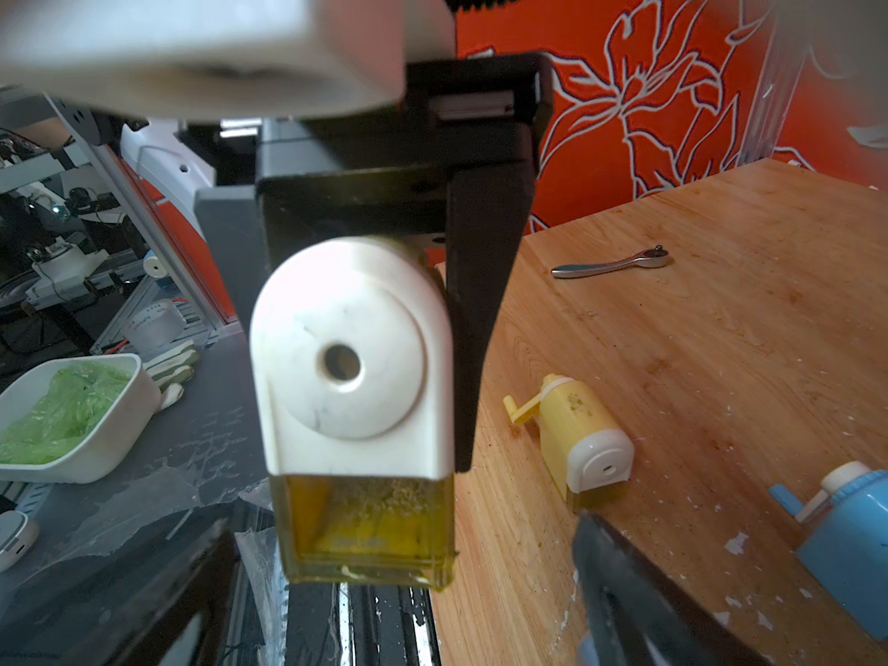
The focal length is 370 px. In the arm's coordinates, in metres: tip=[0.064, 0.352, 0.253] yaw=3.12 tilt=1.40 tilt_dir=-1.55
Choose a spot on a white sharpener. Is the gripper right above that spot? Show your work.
White sharpener: at (353, 356)
Going straight down, the gripper lands at: (406, 537)
Error right in the image ≈ 0.000 m
Error up in the image ≈ 0.012 m
Image right, in the arm's axes = (cos(yaw), sin(yaw)) = (cos(3.12), sin(3.12)) = (-1.000, 0.022)
Image up, in the arm's axes = (-sin(yaw), cos(yaw)) = (-0.022, -1.000)
Move = error right · image right + error up · image up = 0.000 · (-1.000, 0.022) + 0.012 · (-0.022, -1.000) = (0.000, -0.012) m
Goal = tip + move = (0.064, 0.352) + (0.000, -0.012) = (0.064, 0.340) m
Length of the move = √(0.000² + (-0.012)²) = 0.012 m
Lined up (within 0.02 m)? 0.012 < 0.02, so yes
